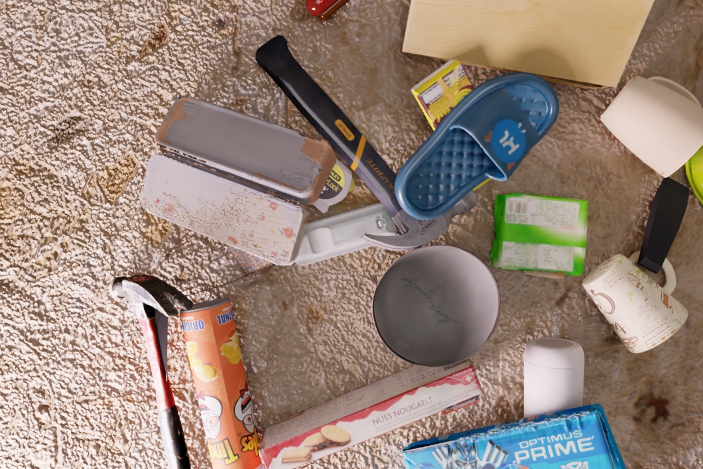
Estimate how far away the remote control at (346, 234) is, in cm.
75.4
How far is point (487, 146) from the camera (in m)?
0.647
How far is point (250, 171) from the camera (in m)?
0.674
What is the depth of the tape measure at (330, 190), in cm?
75.3
